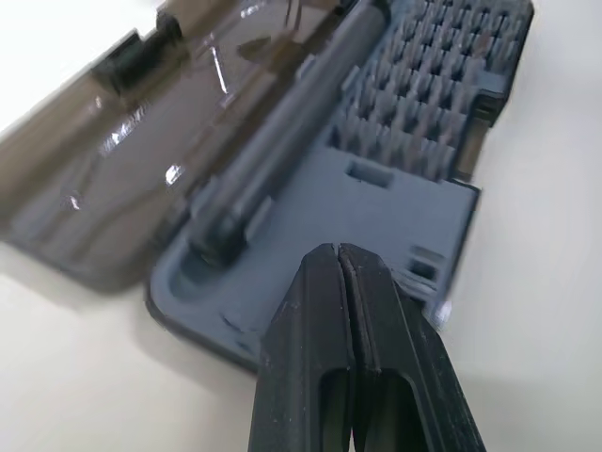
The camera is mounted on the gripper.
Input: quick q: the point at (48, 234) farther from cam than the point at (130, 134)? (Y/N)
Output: N
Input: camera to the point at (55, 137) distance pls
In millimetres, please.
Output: 159
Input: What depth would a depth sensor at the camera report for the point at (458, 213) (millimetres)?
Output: 113
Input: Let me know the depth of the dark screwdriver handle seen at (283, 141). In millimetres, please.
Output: 123
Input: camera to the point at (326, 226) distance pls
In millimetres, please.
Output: 113
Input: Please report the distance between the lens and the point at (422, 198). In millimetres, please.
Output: 117
